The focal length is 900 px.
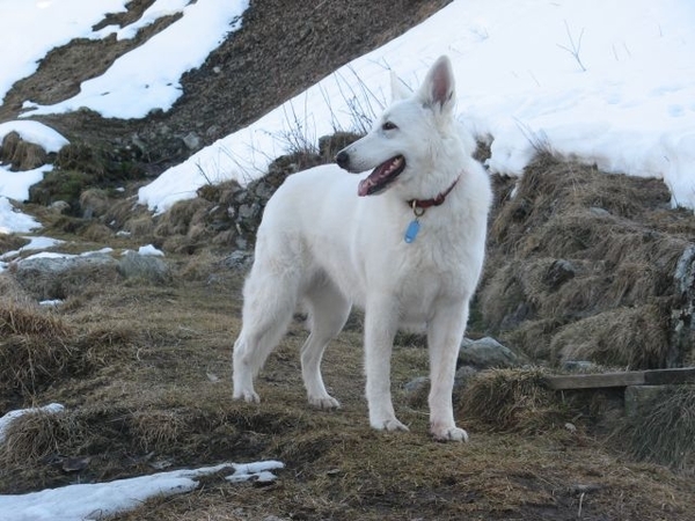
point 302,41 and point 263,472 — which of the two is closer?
point 263,472

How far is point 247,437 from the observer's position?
454 centimetres

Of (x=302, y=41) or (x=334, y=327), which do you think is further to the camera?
(x=302, y=41)

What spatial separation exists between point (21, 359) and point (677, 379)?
4.11 meters

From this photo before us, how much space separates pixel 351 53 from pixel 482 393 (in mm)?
16399

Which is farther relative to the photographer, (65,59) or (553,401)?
(65,59)

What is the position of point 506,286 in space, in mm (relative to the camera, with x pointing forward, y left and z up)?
(8312, -1468, -240)

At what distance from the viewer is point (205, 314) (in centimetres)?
862

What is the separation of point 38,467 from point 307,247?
2070 mm

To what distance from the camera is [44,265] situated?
10711mm

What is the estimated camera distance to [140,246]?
46.4 feet

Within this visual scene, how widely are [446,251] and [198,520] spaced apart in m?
1.99

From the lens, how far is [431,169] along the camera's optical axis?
188 inches

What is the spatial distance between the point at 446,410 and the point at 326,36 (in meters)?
18.8

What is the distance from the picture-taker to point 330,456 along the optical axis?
4.09 meters

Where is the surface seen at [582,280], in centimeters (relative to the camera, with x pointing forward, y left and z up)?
(759, -197, -17)

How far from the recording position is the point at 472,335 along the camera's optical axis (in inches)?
309

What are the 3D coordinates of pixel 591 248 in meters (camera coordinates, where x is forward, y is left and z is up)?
(8.02, -2.17, 0.11)

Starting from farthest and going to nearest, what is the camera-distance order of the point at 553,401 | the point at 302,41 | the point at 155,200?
the point at 302,41 > the point at 155,200 > the point at 553,401

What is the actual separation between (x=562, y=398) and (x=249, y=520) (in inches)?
95.1

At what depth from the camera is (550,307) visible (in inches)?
302

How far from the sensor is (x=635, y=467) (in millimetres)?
4176

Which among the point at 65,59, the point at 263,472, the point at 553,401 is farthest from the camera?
the point at 65,59
